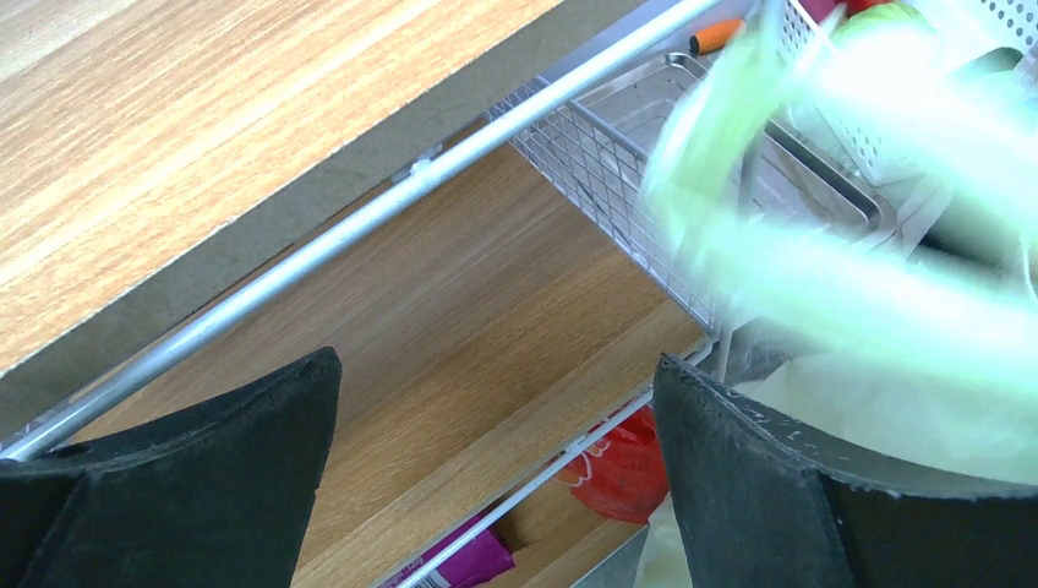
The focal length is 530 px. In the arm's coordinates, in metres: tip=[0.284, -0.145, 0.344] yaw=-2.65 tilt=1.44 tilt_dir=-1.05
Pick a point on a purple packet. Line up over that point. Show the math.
Purple packet: at (481, 560)
Spot straight below the gripper: (544, 440)
Offset right in the image ≈ -0.077 m
Offset up in the image ≈ -0.027 m
Image right, in the arm's axes = (cos(yaw), sin(yaw)) = (cos(-2.65), sin(-2.65)) = (-0.882, -0.472)
Image up, in the arm's axes = (-sin(yaw), cos(yaw)) = (0.472, -0.882)
Move = offset right * image right + offset up * image up = -0.077 * (-0.882, -0.472) + (-0.027) * (0.472, -0.882) = (0.055, 0.060) m
Target = tip + move = (0.284, -0.145) + (0.055, 0.060) = (0.339, -0.085) m
Length of the move = sqrt(0.055^2 + 0.060^2) = 0.081 m
Lined up before moving (within 0.02 m)? 0.081 >= 0.02, so no
